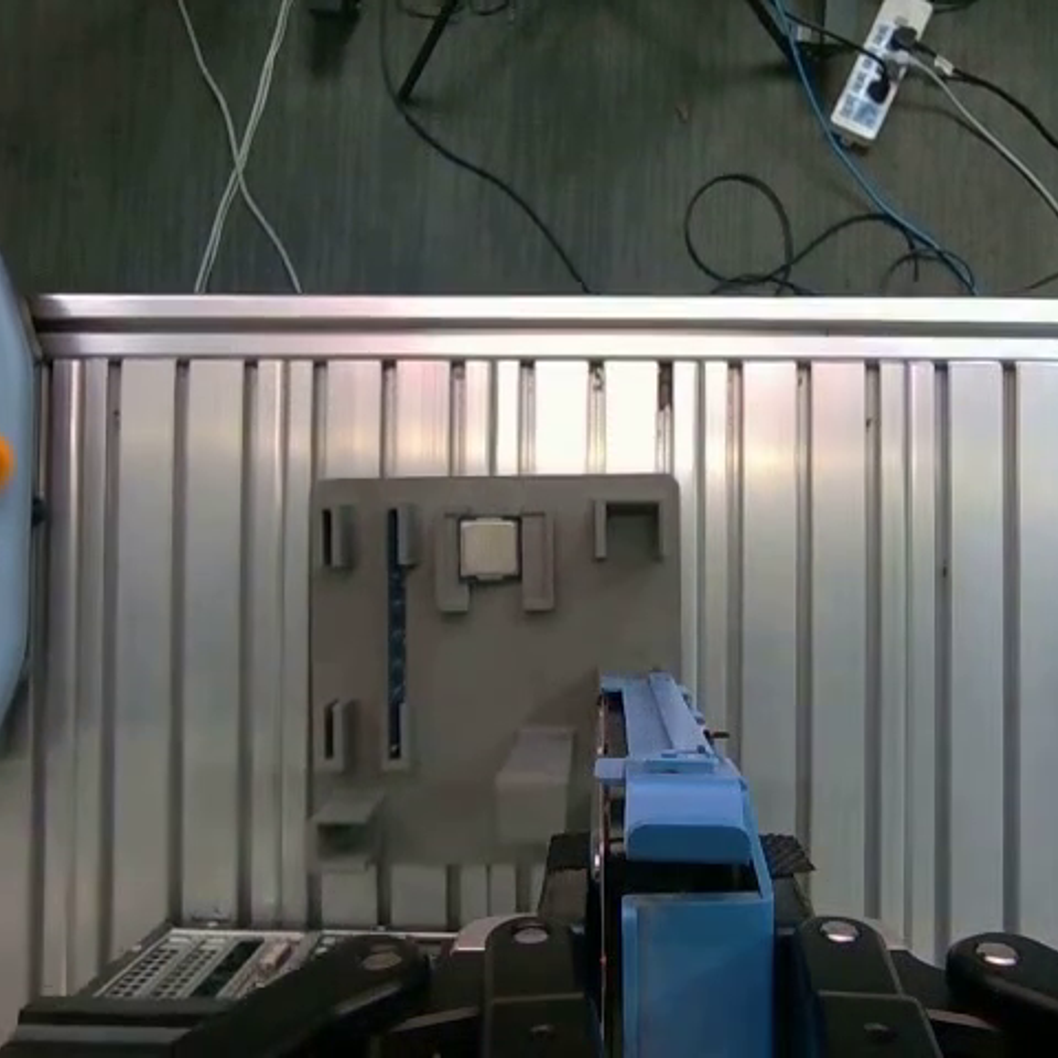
Q1. Edge to edge, how wide is the small silver chip @ (x=488, y=538)?
Options: 3 cm | 2 cm | 1 cm
A1. 3 cm

Q2. depth from camera for the small silver chip @ (x=488, y=538)
Options: 79 cm | 48 cm
A2. 48 cm

